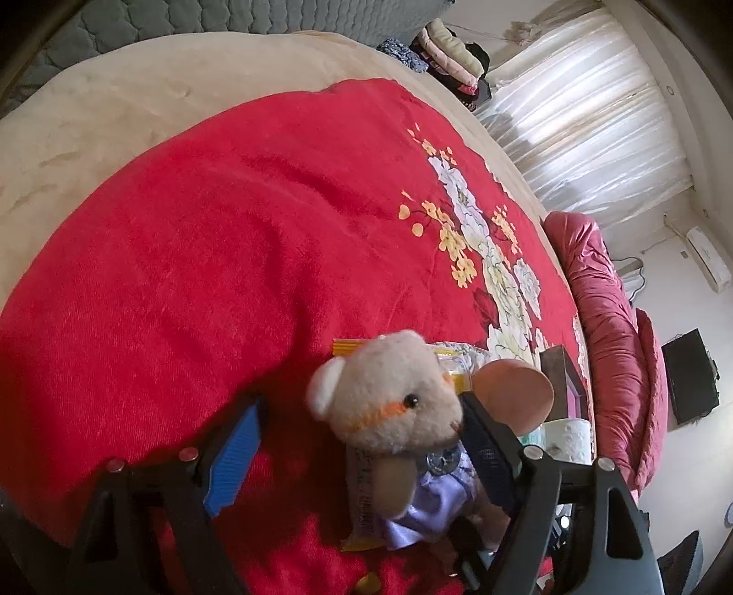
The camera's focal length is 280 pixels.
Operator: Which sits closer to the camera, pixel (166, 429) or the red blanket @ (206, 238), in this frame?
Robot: Pixel (166, 429).
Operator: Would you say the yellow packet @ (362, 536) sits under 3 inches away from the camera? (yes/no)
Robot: No.
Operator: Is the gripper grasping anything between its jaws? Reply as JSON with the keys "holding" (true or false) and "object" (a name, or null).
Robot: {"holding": false, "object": null}
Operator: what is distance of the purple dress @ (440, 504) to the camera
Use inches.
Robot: Approximately 3.5 inches.
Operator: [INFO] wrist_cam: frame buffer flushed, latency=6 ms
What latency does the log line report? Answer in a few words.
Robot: 6 ms
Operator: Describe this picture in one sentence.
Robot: A gripper with open jaws is above a red floral cover, near a small stuffed animal in purple clothing and a few other items, with a curtained window in the background.
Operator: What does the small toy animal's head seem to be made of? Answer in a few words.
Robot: Soft, plush fabric
